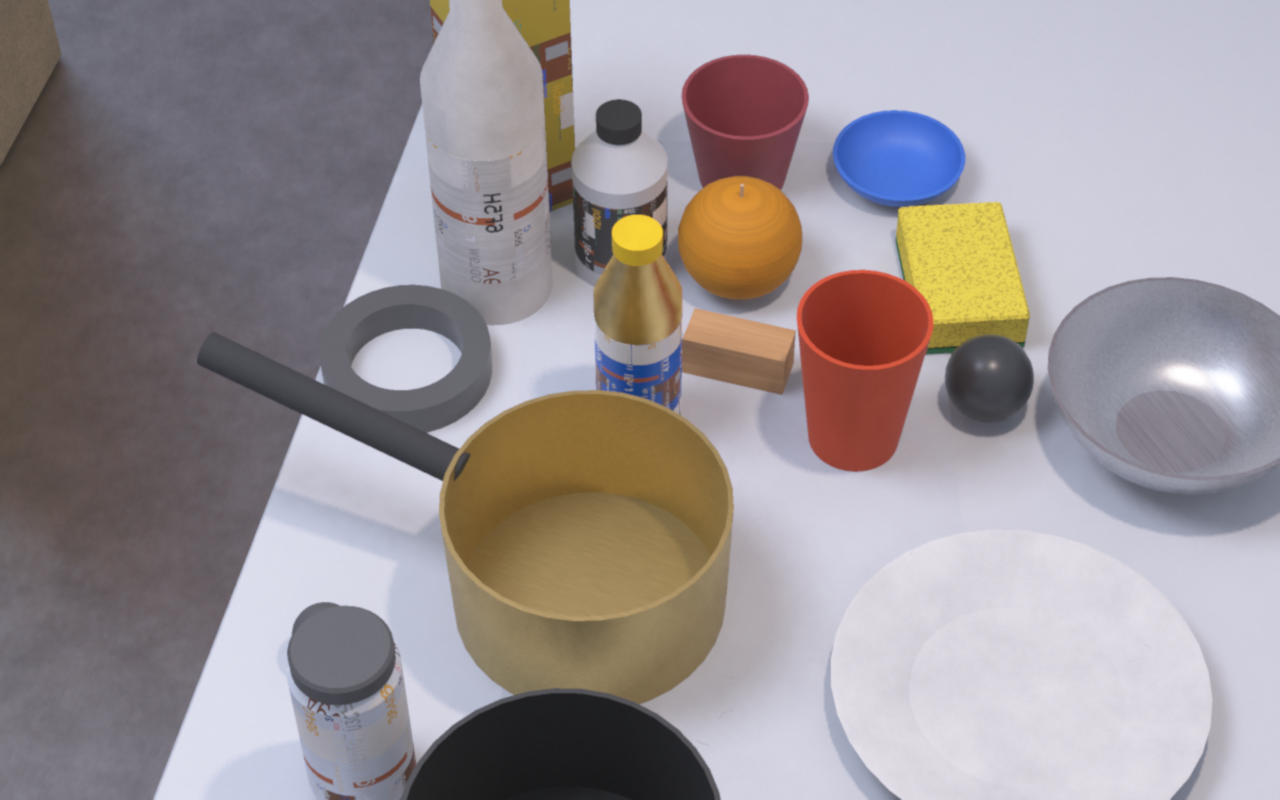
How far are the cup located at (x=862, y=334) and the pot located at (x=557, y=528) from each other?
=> 0.2 m
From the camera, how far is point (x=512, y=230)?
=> 1.5 m
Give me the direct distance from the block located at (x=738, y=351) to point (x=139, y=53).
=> 1.7 m
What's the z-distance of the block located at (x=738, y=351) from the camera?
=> 1.5 m
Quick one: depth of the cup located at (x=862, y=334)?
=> 1.5 m
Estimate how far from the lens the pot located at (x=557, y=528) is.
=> 1.4 m
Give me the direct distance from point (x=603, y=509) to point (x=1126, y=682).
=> 0.3 m
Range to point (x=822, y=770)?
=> 1.3 m
